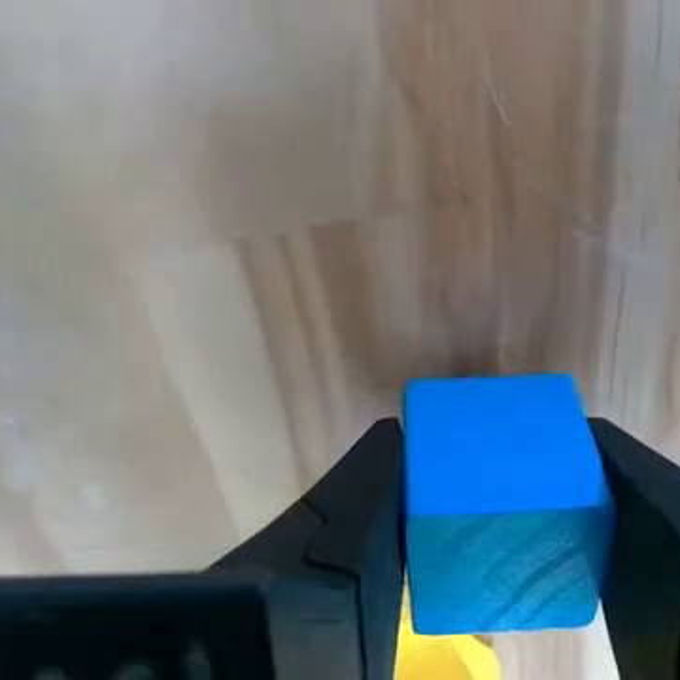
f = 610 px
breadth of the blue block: 1.1 inches
